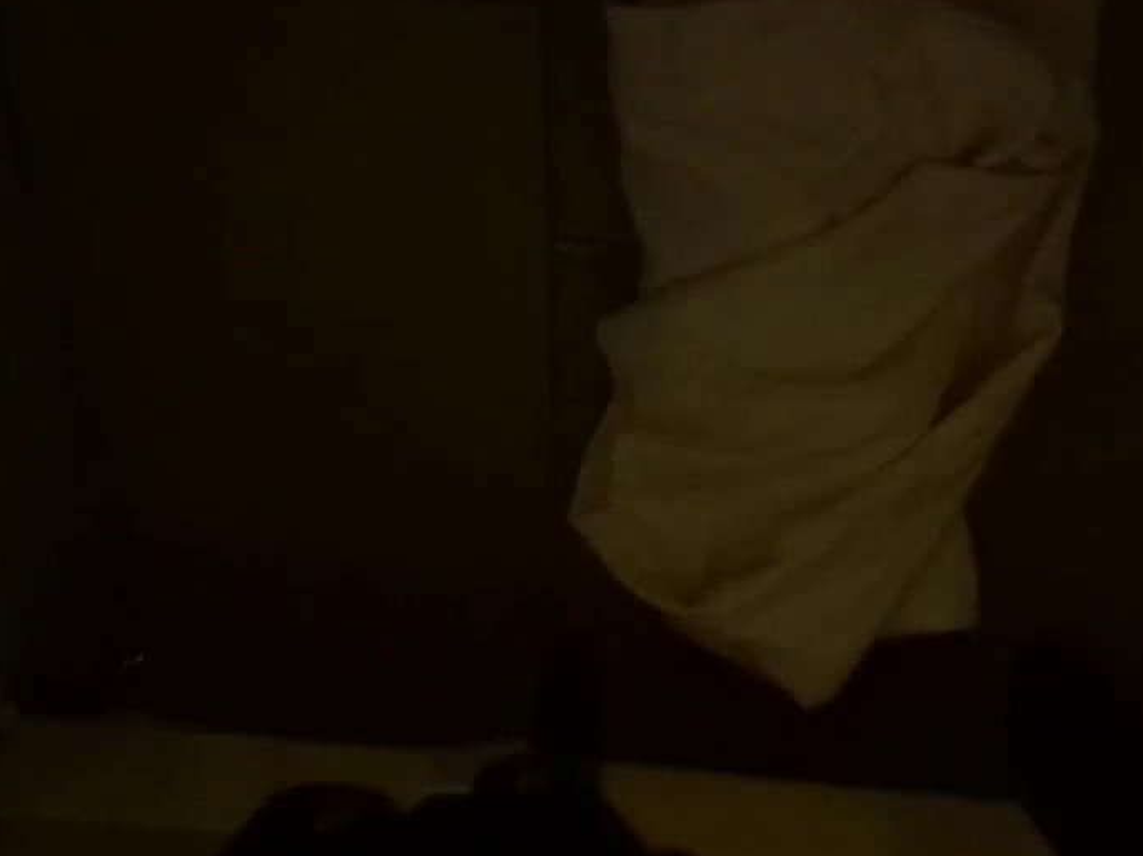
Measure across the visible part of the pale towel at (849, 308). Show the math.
True span: about 11.4 cm
Opposite edges: (639, 293), (1062, 324)
Apparent span = sqrt((1062 - 639)^2 + (324 - 293)^2) = 424 px
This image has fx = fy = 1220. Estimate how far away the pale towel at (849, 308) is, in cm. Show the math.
Distance = focal length * true span / apparent span = 1220 * 11.4 / 424 = 32.8 cm
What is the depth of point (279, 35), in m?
0.34
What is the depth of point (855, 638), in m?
0.40
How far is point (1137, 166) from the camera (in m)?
0.33
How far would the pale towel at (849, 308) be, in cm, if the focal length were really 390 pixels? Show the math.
Distance = focal length * true span / apparent span = 390 * 11.4 / 424 = 10.5 cm
